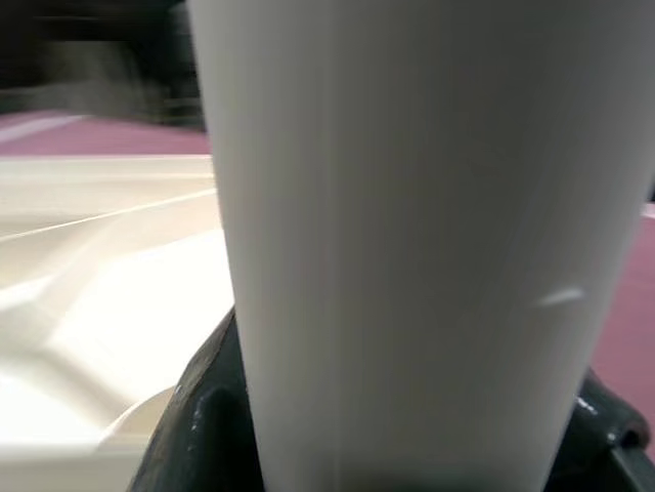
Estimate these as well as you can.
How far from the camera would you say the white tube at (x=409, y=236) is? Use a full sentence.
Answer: The z-distance from the camera to the white tube at (x=409, y=236) is 4.6 cm.
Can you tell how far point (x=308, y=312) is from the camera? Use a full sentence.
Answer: The camera sees point (x=308, y=312) at a depth of 5.3 cm.
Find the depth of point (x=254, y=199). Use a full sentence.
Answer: In camera coordinates, point (x=254, y=199) has a depth of 5.1 cm.
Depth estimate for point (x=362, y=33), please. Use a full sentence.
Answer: The range from the camera to point (x=362, y=33) is 3.9 cm.
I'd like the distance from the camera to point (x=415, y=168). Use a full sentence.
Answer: Looking through the camera, point (x=415, y=168) is about 4.3 cm away.
